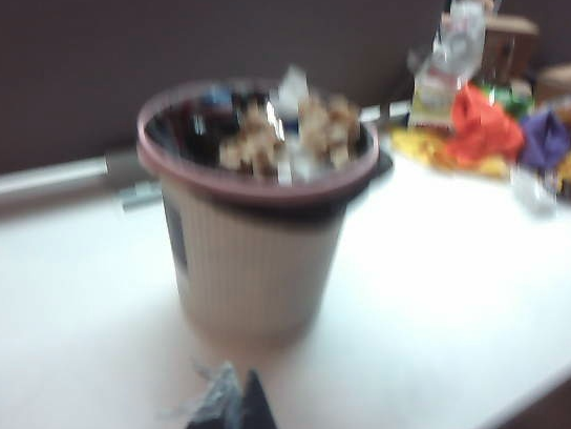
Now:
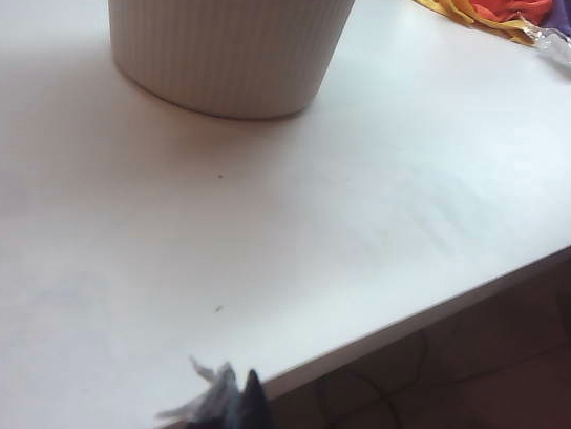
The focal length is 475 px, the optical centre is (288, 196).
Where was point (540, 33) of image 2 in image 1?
[514, 173]
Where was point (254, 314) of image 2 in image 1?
out of view
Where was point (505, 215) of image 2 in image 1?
[457, 402]
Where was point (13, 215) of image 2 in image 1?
out of view
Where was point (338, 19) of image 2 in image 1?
[322, 282]
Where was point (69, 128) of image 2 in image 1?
[163, 387]
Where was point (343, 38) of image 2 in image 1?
[343, 229]
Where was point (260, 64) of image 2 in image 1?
[275, 323]
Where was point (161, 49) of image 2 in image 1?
[212, 320]
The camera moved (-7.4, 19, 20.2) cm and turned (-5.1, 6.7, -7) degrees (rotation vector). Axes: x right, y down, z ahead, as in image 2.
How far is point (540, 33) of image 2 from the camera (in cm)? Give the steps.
Same point in image 1: (514, 173)
Lens distortion: small
With the camera's turn undone = (514, 173) rotated by (5.1, -6.7, 7) degrees = (454, 156)
Disparity in y = 156 - 33 = 123 px
Pixels from centre = 156 - 196 = -40 px
Depth = (focal length × move down - pixels from centre × move ahead) / disparity = (475 × 19 - (-40) × 20.2) / 123 = (9025 - (-808)) / 123 = 9833 / 123 = 79.9 cm
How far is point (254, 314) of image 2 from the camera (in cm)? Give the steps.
Same point in image 1: out of view, so can't triangulate
Estimated depth ≈ 25.0 cm
